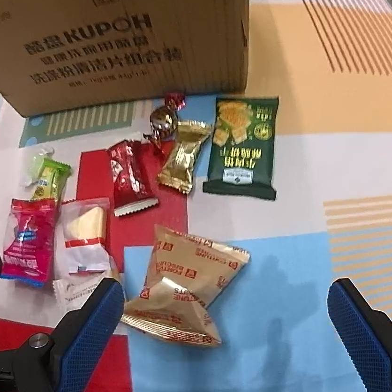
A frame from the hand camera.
Input: What is the distance between the red packet at (128, 176) and the gold fortune-biscuit bag at (185, 289), measured point to point? I need it in meters. Round it.
Output: 0.10
Input: What's the range from the camera to the dark green cracker pack at (245, 148)? I need it in meters. Round it.
Output: 0.22
Input: Find the depth of the red packet at (128, 176). I need it in meters. Round it.
Output: 0.20
Input: Is the breadth of the dark green cracker pack at (245, 148) smaller than 0.032 m? Write 1 for yes and 0 for no.
Output: 0
Input: Judging from the image, how far is the gold candy at (185, 162) from the dark green cracker pack at (245, 148)? I need it in meters. Round it.
Output: 0.05
